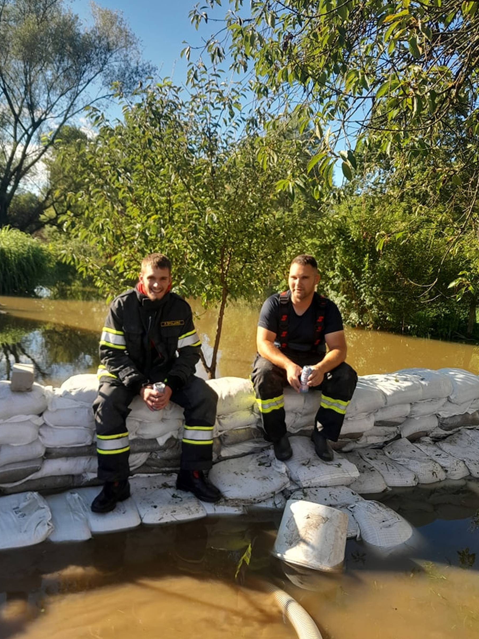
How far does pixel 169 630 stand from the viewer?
6.44 ft

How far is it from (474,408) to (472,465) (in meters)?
0.58

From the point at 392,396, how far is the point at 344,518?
4.28 ft

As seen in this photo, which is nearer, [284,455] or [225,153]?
[284,455]

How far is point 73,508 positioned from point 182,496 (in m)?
0.61

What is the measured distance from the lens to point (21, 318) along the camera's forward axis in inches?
352

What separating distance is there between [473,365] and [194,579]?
736 cm

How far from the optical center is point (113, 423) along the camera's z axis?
8.69 ft

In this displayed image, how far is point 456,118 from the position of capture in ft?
11.8

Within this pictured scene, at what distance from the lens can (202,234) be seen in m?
4.31

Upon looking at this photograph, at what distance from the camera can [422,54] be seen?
287 cm

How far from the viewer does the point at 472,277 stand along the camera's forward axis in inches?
160

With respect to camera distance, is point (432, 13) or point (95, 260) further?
point (95, 260)

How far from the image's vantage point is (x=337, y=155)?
210 cm

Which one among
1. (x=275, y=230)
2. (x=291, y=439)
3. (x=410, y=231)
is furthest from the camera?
(x=275, y=230)

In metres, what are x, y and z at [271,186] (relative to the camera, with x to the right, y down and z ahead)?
(0.30, -1.27, 4.63)

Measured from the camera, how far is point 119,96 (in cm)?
429

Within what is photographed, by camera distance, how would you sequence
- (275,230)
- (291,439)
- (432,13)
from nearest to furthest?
1. (432,13)
2. (291,439)
3. (275,230)

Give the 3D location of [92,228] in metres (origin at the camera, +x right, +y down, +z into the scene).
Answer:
(-1.29, -0.80, 4.27)

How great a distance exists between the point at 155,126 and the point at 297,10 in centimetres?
162

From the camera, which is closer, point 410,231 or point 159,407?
point 159,407

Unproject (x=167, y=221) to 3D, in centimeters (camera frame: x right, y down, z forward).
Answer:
(-64, -87, 428)

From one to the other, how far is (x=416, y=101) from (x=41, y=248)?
13109 mm
